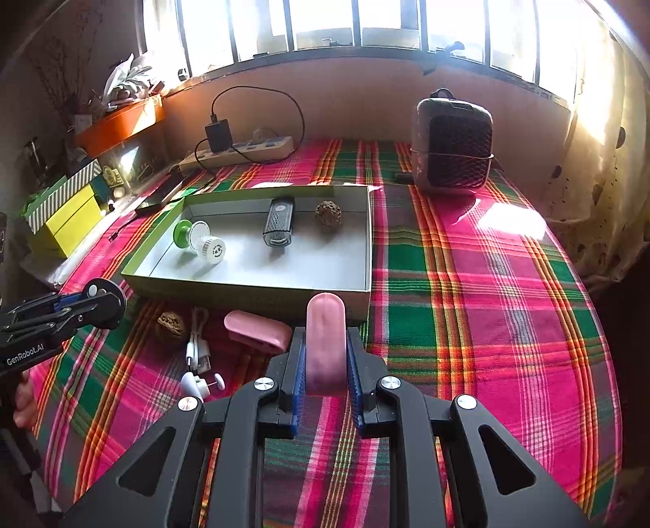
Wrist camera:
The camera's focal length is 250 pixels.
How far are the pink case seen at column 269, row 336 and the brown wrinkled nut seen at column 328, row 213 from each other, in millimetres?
137

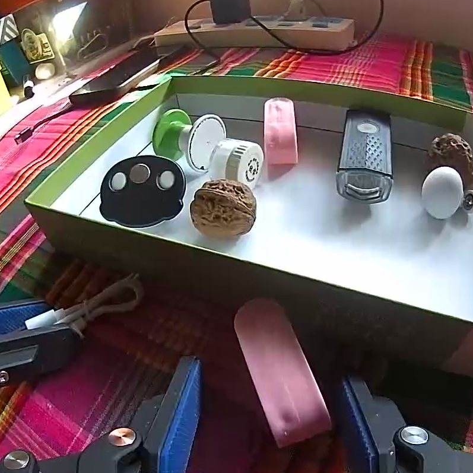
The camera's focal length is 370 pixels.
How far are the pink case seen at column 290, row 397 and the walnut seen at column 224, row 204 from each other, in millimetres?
89

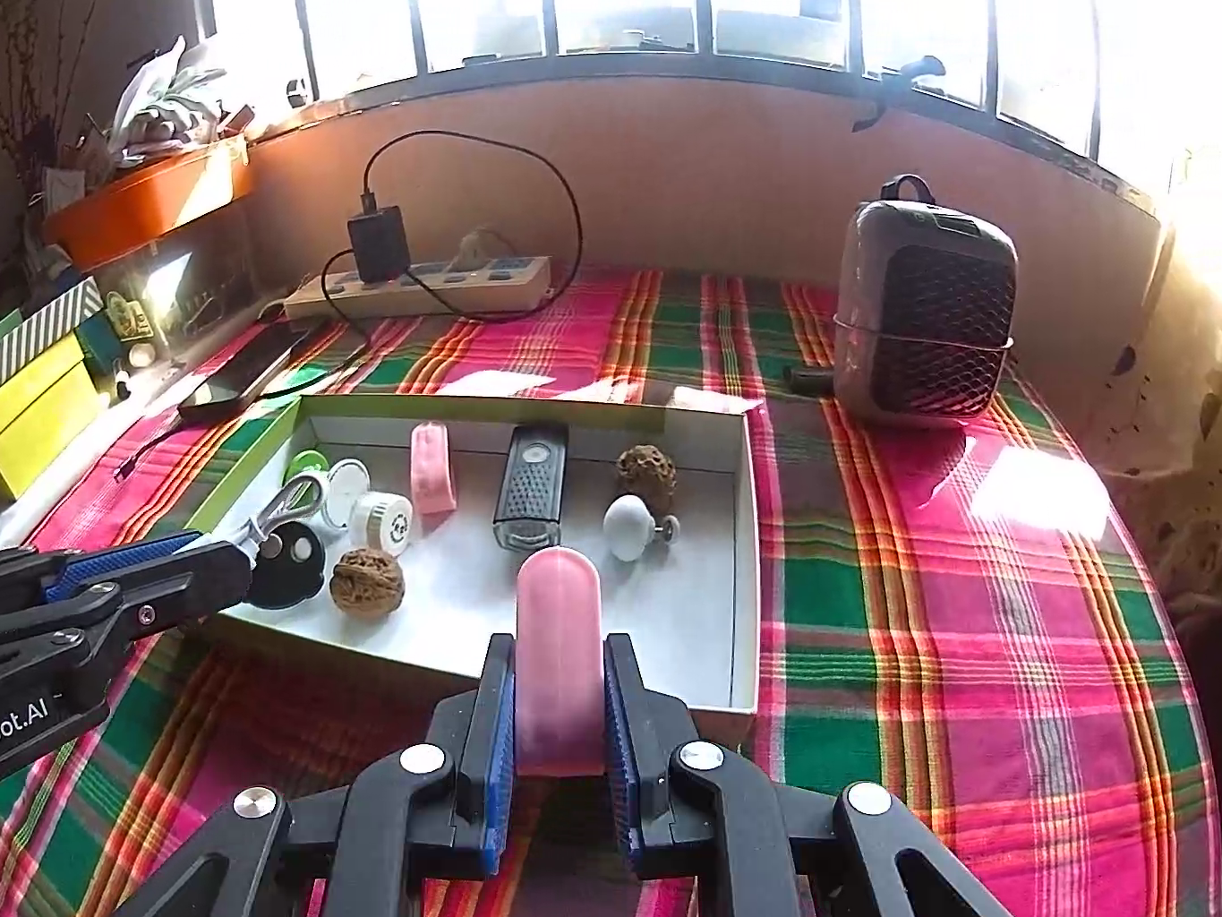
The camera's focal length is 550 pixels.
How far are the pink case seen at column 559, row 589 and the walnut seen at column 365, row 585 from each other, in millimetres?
115

